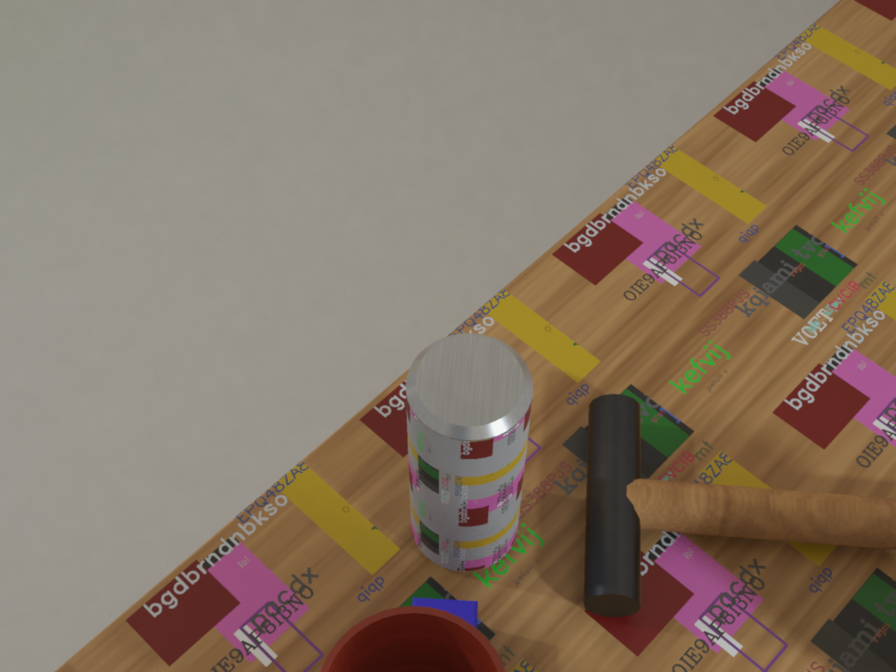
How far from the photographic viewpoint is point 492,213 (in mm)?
1882

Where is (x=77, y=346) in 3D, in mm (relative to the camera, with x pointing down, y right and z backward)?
(14, -508, -1741)

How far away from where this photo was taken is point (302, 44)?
208.9 centimetres

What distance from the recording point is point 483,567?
61.7cm

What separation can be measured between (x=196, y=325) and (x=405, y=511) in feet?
3.847

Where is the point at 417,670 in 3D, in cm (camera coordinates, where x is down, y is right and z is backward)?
(14.1, -1.3, -53.4)

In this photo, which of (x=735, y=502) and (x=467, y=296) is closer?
(x=735, y=502)

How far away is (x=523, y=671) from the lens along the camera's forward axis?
59.3cm

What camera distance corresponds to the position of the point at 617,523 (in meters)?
0.608

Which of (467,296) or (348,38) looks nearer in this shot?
(467,296)

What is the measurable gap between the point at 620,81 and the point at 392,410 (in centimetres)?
147.2

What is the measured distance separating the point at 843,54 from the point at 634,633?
434mm

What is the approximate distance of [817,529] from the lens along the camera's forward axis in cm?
61.4

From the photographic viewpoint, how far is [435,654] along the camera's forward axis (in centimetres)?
52.0

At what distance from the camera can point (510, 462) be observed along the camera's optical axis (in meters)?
0.543

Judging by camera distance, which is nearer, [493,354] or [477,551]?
[493,354]
